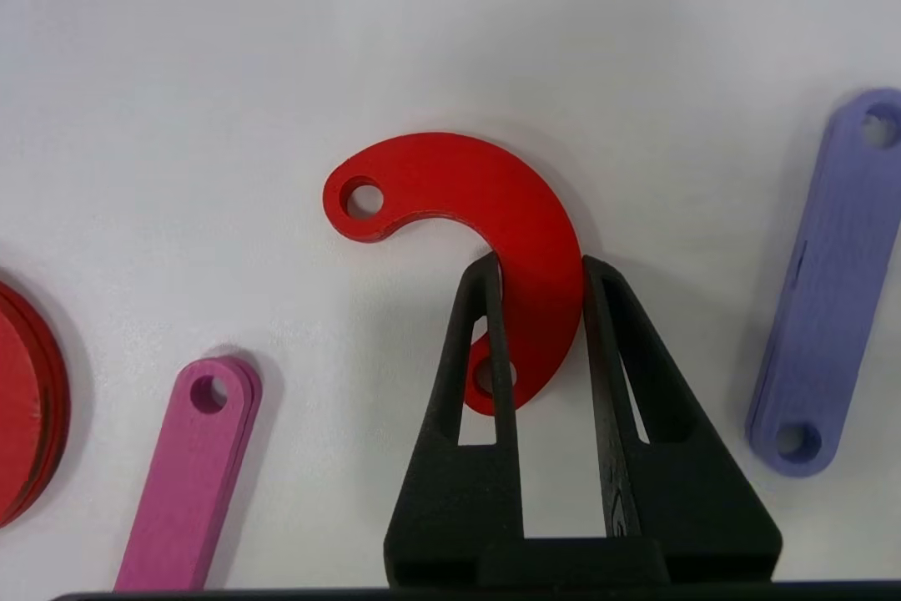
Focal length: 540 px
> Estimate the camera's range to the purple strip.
119 millimeters.
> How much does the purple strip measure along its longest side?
89 millimeters.
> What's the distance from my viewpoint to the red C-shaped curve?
117 millimeters.
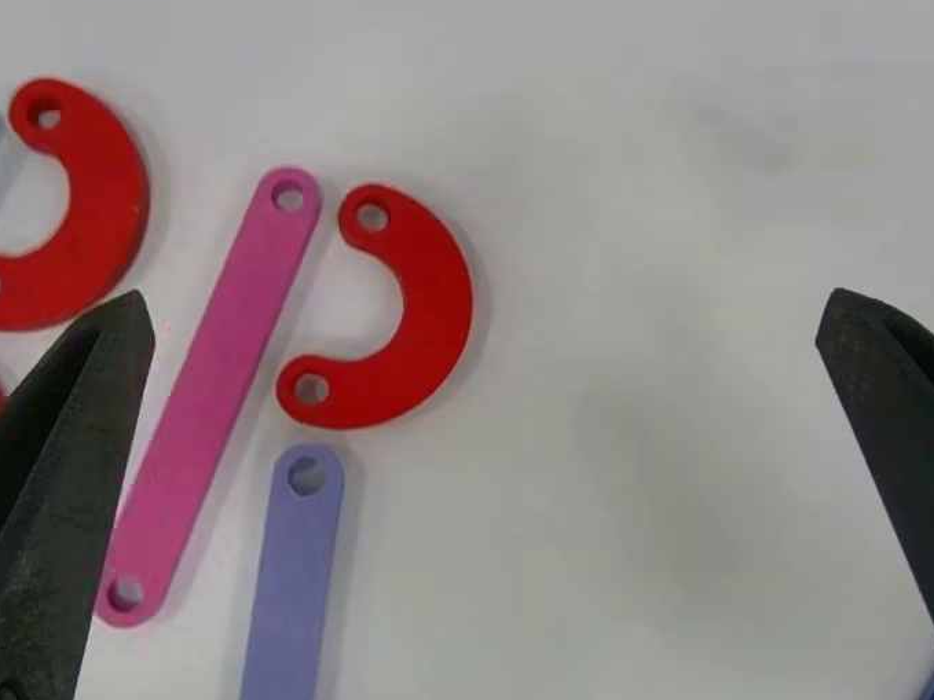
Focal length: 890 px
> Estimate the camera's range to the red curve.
242 millimeters.
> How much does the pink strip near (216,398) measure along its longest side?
129 millimeters.
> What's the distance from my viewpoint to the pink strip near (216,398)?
234 millimeters.
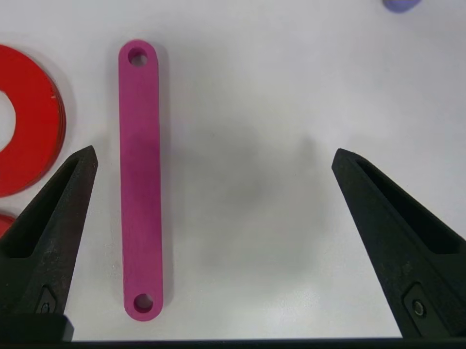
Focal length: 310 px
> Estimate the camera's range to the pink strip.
145 millimeters.
